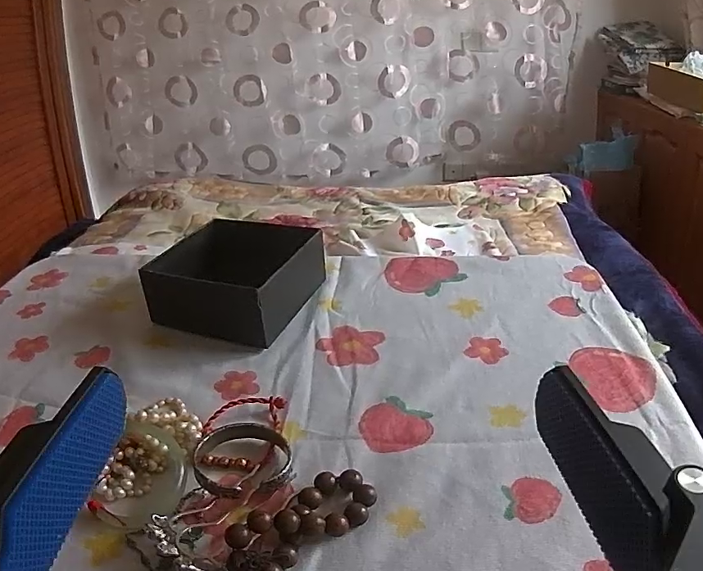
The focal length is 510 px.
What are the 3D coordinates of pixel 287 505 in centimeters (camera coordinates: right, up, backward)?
(-3.5, -12.7, -26.9)

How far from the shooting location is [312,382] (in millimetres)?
369

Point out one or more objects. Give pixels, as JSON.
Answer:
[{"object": "silver bangle", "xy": [244, 459]}, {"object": "red cord bracelet", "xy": [244, 407]}, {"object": "open black box", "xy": [233, 283]}]

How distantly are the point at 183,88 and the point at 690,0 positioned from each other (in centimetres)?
226.9

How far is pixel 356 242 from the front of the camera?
3.955 ft

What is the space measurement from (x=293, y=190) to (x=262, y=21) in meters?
0.92

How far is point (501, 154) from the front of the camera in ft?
7.12

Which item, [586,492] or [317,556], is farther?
[317,556]

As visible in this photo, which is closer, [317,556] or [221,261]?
[317,556]

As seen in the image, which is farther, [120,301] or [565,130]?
[565,130]

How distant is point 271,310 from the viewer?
404 mm

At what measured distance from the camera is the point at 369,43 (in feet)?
6.48

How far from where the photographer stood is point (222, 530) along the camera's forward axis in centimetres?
25.3

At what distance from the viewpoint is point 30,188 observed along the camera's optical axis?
115.6 cm

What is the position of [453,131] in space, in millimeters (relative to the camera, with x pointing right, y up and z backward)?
(460, 679, -2146)

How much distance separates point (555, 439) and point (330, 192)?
1.50 m

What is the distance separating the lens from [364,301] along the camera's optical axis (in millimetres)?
469

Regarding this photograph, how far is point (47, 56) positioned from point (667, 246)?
214.7 centimetres
